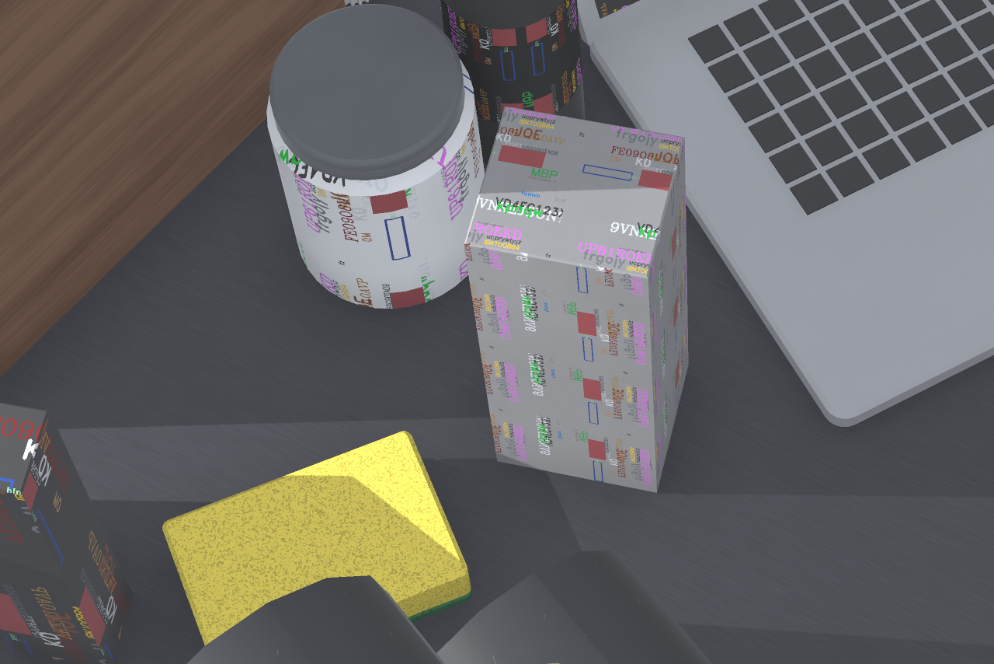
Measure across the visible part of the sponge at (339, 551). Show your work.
Actual span ≈ 11.3 cm
Opposite edges: (191, 608), (443, 512)
Span in the image = sqrt((443 - 191)^2 + (608 - 512)^2) = 270 px
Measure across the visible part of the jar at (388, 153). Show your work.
Actual span ≈ 8.7 cm
Opposite edges: (282, 180), (478, 131)
Span in the image = sqrt((478 - 282)^2 + (180 - 131)^2) = 202 px
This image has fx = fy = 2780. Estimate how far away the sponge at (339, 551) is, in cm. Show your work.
Depth = focal length * actual span / span in the image = 2780 * 11.3 / 270 = 116.3 cm
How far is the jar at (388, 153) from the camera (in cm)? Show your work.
Depth = focal length * actual span / span in the image = 2780 * 8.7 / 202 = 119.7 cm
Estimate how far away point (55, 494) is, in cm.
107.4
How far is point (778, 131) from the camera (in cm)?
127.9
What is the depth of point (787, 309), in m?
1.234
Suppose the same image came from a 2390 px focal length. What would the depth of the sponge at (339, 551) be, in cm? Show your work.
Depth = focal length * actual span / span in the image = 2390 * 11.3 / 270 = 100.0 cm
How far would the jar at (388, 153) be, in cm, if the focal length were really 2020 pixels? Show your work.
Depth = focal length * actual span / span in the image = 2020 * 8.7 / 202 = 87.0 cm
